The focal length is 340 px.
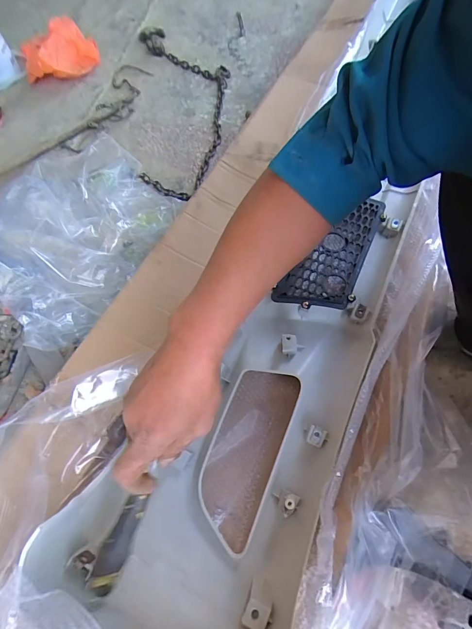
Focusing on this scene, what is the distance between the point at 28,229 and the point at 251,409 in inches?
23.46

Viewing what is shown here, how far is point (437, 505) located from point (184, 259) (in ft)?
1.846

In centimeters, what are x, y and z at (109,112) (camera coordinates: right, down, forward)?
(-33.0, -52.7, 89.3)

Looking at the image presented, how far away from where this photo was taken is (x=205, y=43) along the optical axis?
3.394 ft

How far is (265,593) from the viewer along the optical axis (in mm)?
400

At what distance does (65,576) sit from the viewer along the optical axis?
0.355 metres

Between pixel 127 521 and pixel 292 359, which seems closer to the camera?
pixel 127 521

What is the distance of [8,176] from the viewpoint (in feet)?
2.742

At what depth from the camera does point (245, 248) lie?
329 millimetres

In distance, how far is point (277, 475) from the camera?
1.606 ft

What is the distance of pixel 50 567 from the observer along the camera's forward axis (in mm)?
353

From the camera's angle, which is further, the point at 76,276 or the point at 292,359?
the point at 76,276

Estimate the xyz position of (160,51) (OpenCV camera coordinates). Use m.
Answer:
(-0.224, -0.781, 1.014)

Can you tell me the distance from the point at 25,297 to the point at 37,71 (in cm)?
72.7

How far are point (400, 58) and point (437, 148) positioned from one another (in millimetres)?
70

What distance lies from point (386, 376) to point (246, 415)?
221 mm

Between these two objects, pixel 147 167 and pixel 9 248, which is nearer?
pixel 9 248

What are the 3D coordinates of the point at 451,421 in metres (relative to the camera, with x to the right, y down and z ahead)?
(0.367, 0.182, 0.581)

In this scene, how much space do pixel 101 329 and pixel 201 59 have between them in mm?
942

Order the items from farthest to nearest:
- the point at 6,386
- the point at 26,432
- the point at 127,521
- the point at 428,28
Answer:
the point at 6,386 → the point at 26,432 → the point at 127,521 → the point at 428,28

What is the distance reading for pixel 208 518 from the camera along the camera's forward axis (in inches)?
17.91

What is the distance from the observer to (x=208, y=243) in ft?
1.952

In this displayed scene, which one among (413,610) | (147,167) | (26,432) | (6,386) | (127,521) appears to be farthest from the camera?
(147,167)
